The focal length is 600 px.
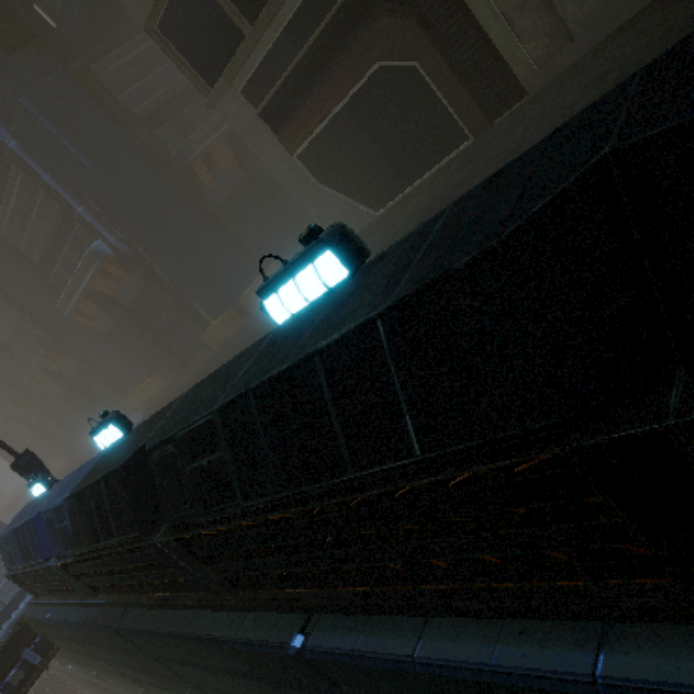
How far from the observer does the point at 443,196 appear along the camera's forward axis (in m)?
15.3

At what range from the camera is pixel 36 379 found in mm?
39720

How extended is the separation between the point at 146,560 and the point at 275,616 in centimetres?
243

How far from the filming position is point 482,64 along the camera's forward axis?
16630 millimetres

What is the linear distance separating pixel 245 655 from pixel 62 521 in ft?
16.7

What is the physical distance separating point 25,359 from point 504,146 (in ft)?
119

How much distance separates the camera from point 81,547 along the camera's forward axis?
30.3ft

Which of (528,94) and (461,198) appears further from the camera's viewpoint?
(528,94)

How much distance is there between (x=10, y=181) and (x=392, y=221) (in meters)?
19.2

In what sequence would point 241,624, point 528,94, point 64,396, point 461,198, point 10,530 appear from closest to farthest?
point 461,198 < point 241,624 < point 10,530 < point 528,94 < point 64,396

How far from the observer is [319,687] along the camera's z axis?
20.6 feet

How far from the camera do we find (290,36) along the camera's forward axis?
18.4 m

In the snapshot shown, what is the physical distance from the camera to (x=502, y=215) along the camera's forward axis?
3293 mm

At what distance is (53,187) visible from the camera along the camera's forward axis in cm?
2636

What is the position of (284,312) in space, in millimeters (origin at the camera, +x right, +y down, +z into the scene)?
(-586, -273, 5557)

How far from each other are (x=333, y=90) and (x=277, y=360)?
51.6 feet

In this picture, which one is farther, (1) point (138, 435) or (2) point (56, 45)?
(2) point (56, 45)

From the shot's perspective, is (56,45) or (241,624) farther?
(56,45)

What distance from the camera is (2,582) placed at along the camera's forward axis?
79.4 ft

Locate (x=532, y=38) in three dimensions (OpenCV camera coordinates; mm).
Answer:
(4317, -7076, 15701)

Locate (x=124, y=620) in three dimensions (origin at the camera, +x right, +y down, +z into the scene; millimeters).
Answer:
(-3941, 4823, 9708)

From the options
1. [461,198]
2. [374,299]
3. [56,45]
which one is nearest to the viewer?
[374,299]

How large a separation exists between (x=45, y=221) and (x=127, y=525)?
25339 mm
